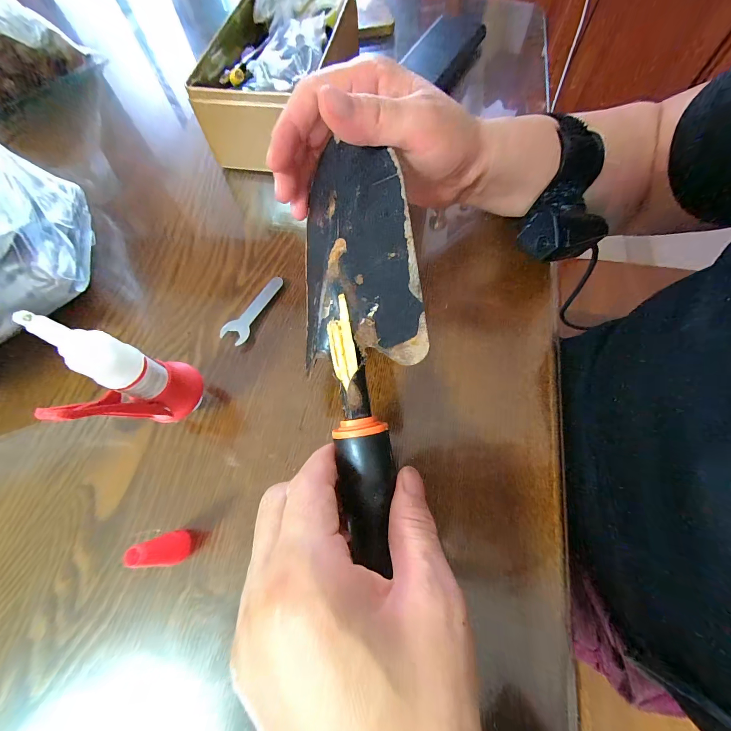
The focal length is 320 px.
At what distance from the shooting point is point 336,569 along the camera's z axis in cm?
11.2

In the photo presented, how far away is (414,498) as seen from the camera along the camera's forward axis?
0.489ft

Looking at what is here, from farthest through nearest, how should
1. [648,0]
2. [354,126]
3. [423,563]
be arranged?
[648,0] > [354,126] > [423,563]

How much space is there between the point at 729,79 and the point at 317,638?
0.370m

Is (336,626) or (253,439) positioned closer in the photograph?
(336,626)

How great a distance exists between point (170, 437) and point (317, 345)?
5.63 inches

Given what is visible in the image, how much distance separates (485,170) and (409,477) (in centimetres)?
19.7

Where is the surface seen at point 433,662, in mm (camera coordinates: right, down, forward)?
(22, 95, 102)

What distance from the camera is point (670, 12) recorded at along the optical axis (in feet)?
2.571

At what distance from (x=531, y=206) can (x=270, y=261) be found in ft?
0.726

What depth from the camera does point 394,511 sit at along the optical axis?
5.66 inches

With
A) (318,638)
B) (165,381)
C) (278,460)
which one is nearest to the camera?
(318,638)

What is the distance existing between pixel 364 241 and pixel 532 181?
150 millimetres

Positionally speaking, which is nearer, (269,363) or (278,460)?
(278,460)

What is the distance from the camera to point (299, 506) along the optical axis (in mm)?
129

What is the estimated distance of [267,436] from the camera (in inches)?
9.18

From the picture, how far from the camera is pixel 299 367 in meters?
0.250

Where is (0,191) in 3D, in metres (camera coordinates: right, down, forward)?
(-0.257, -0.123, 0.227)

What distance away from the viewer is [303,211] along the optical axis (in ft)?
0.686

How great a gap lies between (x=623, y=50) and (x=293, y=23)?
1.069 m

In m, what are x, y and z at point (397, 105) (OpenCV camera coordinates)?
(0.016, -0.128, 0.159)

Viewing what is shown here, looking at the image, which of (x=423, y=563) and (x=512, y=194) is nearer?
(x=423, y=563)

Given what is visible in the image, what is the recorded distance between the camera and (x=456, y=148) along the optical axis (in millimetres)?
182
